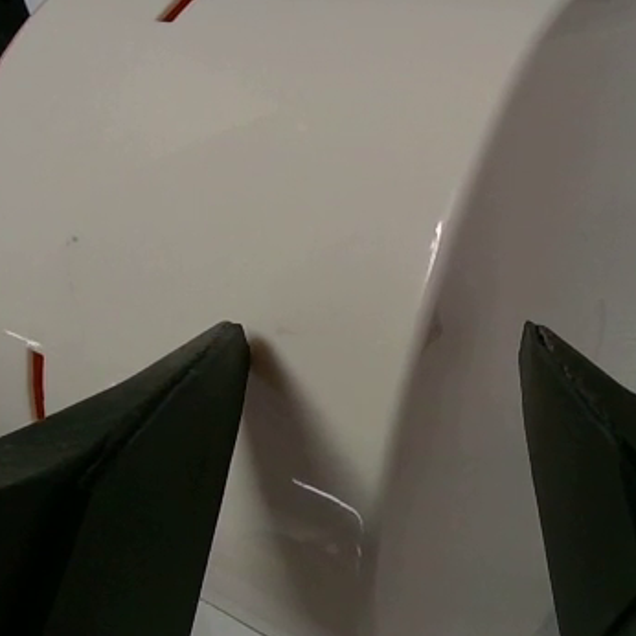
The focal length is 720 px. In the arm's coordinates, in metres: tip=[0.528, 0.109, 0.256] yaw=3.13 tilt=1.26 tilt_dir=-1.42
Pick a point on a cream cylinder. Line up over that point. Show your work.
Cream cylinder: at (379, 159)
Where the gripper would land: (383, 341)
Offset right in the picture ~ 0.005 m
Offset up in the picture ~ 0.035 m
Picture right, in the arm's axes = (cos(yaw), sin(yaw)) = (cos(3.13), sin(3.13)) = (-1.000, 0.012)
Picture up, in the arm's axes = (-sin(yaw), cos(yaw)) = (-0.012, -1.000)
Move = offset right * picture right + offset up * picture up = 0.005 * (-1.000, 0.012) + 0.035 * (-0.012, -1.000) = (-0.005, -0.035) m
Goal = tip + move = (0.528, 0.109) + (-0.005, -0.035) = (0.523, 0.074) m
Distance to move = sqrt((-0.005)**2 + (-0.035)**2) = 0.035 m
Lined up to begin with (within 0.02 m)? 0.035 >= 0.02, so no
